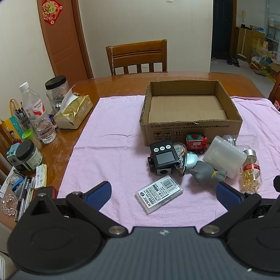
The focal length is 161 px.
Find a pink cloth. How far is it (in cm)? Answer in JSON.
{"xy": [114, 133], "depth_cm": 46.3}
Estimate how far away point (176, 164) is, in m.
0.346
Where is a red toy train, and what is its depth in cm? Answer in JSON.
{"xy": [197, 141], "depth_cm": 36.8}
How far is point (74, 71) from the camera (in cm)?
172.2
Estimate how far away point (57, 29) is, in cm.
115.2
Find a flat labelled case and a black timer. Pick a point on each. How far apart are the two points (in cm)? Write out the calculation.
Flat labelled case: at (159, 194), depth ~ 32.0 cm
Black timer: at (165, 156), depth ~ 34.9 cm
Gap in the image plane ~ 7.7 cm
Depth gap = 34.9 - 32.0 = 2.9 cm
Total distance = sqrt(gap in the image plane**2 + depth gap**2) = sqrt(7.7**2 + 2.9**2) = 8.2 cm
